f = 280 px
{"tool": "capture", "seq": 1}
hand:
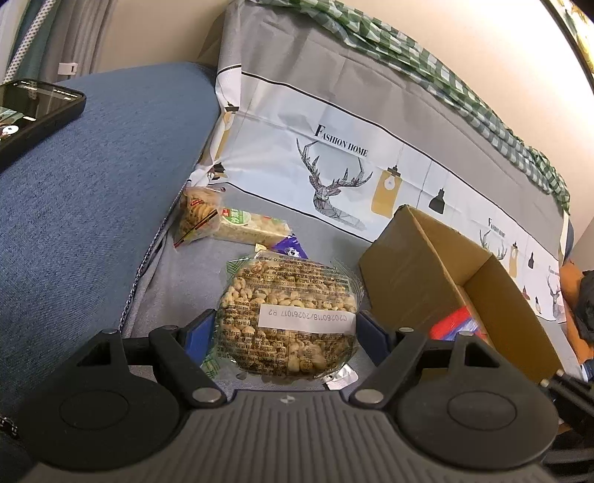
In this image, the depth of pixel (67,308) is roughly 3.5 inches.
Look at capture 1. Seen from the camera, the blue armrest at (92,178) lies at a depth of 4.7 inches.
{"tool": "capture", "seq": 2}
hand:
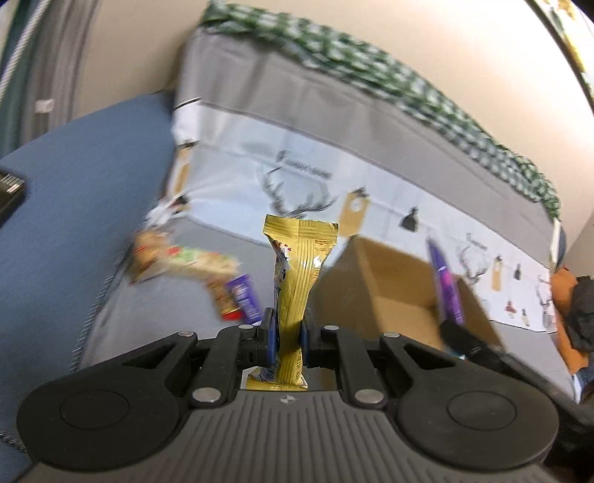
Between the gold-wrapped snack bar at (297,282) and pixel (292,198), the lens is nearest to the gold-wrapped snack bar at (297,282).
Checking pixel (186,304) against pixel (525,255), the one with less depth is pixel (186,304).
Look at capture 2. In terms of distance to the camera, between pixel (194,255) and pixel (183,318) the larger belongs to pixel (194,255).
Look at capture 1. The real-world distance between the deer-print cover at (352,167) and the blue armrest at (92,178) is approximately 22.0 inches.
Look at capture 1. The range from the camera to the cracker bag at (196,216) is 11.2 inches.
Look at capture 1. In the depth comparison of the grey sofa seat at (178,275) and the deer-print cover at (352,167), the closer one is the grey sofa seat.
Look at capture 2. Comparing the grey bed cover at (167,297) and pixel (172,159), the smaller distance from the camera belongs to the grey bed cover at (167,297).
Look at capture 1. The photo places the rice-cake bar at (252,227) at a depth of 14.2 inches.
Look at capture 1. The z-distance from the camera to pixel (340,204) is 23.4 inches.
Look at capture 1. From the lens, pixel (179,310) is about 9.7 inches away.
